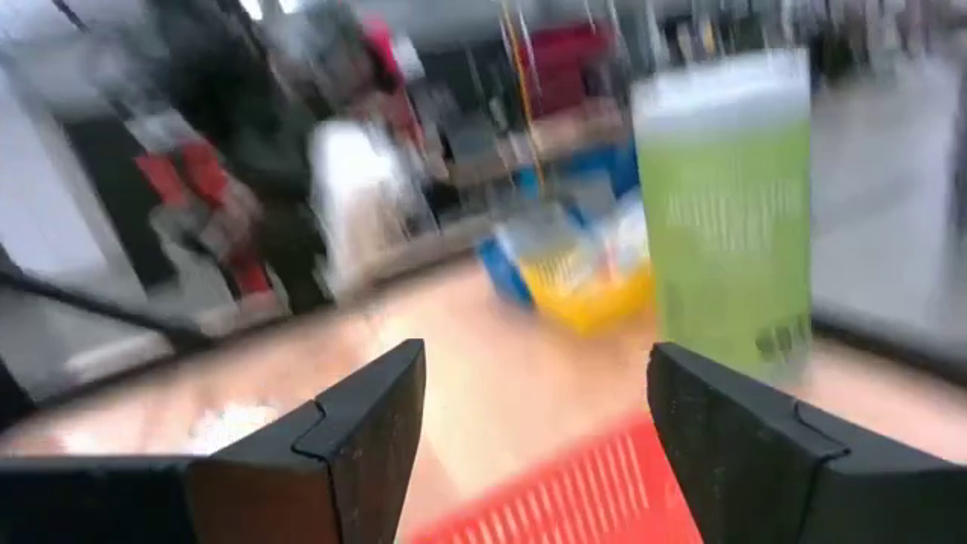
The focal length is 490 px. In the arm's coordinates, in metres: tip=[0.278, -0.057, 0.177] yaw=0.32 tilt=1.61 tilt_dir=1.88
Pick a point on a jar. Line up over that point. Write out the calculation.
Jar: pixel (726, 197)
Going straight down, the gripper lands: below the picture
Offset right in the picture: about 0.134 m
Offset up in the picture: about 0.201 m
Picture right, in the arm's axes = (cos(yaw), sin(yaw)) = (cos(0.32), sin(0.32)) = (0.949, 0.315)
Picture up, in the arm's axes = (-sin(yaw), cos(yaw)) = (-0.315, 0.949)
Move = offset right * picture right + offset up * picture up = 0.134 * (0.949, 0.315) + 0.201 * (-0.315, 0.949) = (0.064, 0.233) m
Target = tip + move = (0.278, -0.057) + (0.064, 0.233) = (0.342, 0.176) m
Distance to move = sqrt(0.064^2 + 0.233^2) = 0.242 m
Already lined up (within 0.02 m)? 0.242 >= 0.02, so no
